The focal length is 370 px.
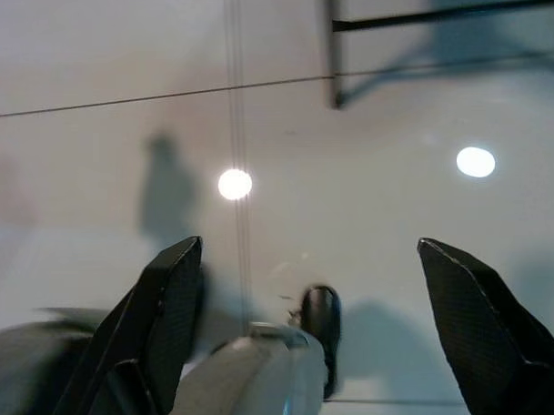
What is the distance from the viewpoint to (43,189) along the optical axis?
830 millimetres

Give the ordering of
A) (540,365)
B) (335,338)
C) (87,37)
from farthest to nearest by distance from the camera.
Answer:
(87,37), (335,338), (540,365)

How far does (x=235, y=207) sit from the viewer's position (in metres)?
0.705

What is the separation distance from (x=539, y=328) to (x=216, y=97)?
0.716m

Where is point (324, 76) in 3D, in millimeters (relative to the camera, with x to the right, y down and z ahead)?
(89, -244, 676)

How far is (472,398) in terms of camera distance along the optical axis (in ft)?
0.275

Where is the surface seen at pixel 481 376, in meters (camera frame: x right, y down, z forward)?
(0.045, 0.037, 0.080)

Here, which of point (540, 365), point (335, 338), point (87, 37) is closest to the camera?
point (540, 365)

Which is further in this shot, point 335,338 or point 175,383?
point 335,338

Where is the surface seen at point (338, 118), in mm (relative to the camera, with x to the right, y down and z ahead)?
(115, -164, 670)

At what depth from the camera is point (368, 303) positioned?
25.86 inches

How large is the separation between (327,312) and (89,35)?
78.2 cm

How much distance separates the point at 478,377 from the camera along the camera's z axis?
8.1 centimetres

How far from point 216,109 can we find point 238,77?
7.5 centimetres

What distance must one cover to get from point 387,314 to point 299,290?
0.161 meters

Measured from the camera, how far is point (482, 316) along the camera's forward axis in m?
0.080

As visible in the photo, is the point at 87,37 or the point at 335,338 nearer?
the point at 335,338

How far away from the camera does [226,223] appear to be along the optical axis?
707 mm

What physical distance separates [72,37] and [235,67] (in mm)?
409

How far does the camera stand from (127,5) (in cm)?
79.2

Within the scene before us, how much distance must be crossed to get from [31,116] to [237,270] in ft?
1.984

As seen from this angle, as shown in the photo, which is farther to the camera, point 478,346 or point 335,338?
point 335,338

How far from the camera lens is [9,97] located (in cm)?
84.6
